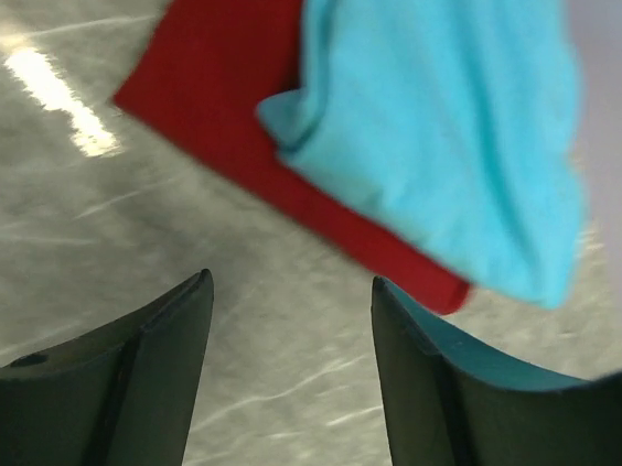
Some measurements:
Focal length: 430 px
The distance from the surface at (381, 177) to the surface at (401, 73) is 5.4cm.
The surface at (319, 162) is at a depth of 19.4cm.
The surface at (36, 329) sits 19.7cm from the camera.
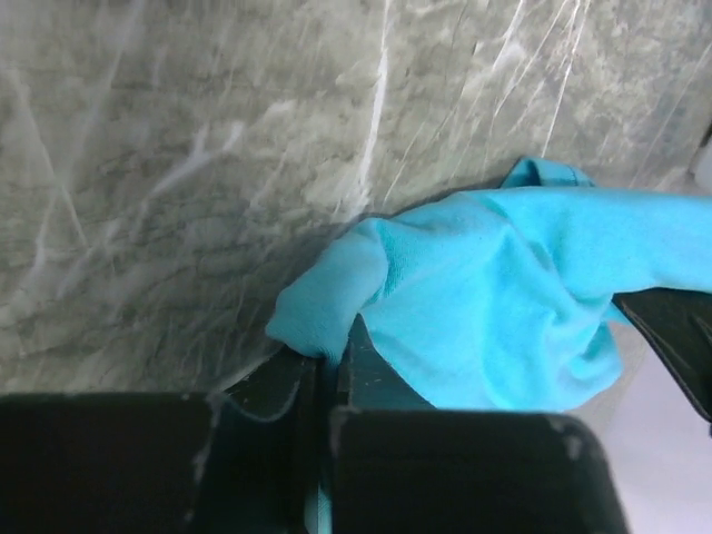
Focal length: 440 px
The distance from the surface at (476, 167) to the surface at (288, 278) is 9.1cm.
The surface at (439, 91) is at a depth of 14.5cm.
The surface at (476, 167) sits 17.5cm from the camera.
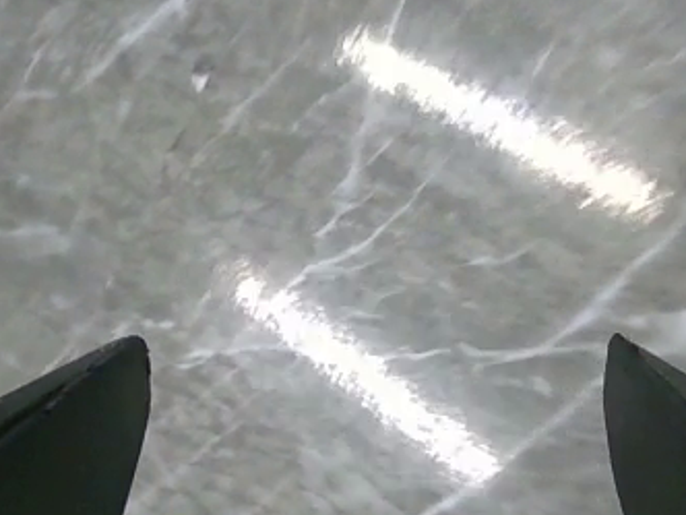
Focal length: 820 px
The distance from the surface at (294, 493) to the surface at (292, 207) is 11.6cm.
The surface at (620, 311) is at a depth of 26.9cm.
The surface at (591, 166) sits 27.7cm from the camera.
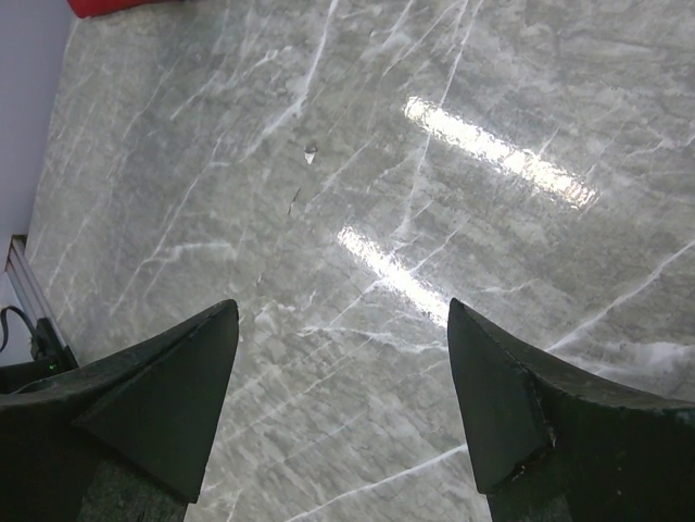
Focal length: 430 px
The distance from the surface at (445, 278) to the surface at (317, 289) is 9.8cm.
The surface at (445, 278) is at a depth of 24.2cm.
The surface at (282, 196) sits 32.1cm from the camera.
